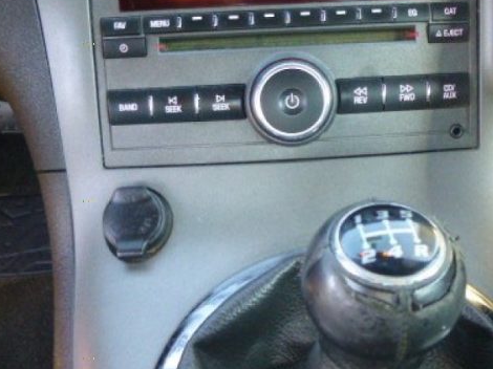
Depth to the preset button row, please.
(A) 59 cm (B) 38 cm
(A)
Estimate depth: the car stereo head unit.
(A) 29 cm (B) 59 cm
(B)
real length of the preset button row?
(A) 18 cm (B) 32 cm
(A)
How wide does the black rubber cap near <136, 223> measure?
(A) 8 cm (B) 4 cm
(B)
